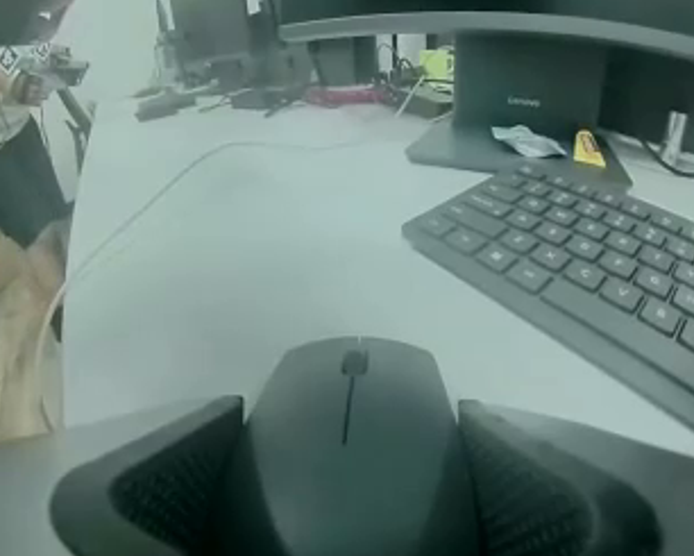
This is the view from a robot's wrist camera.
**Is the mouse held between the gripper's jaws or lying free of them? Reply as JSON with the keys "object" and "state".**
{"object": "mouse", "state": "between the gripper's jaws"}

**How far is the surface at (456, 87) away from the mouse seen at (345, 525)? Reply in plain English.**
Around 17.0 in, point to point.

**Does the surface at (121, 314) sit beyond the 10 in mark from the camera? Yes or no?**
No.

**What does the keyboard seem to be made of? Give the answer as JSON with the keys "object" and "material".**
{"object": "keyboard", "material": "plastic"}

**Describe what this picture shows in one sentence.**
A dark computer mouse sits between two gripper jaws over a pale desk, with a dark keyboard to the right, a Lenovo monitor stand behind it, and cables and other clutter at the back.

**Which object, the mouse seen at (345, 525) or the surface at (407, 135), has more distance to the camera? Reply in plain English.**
The surface at (407, 135) is further away.

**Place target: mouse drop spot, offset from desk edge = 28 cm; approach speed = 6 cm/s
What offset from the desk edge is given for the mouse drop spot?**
The offset given for the mouse drop spot is 28 cm from the desk edge.

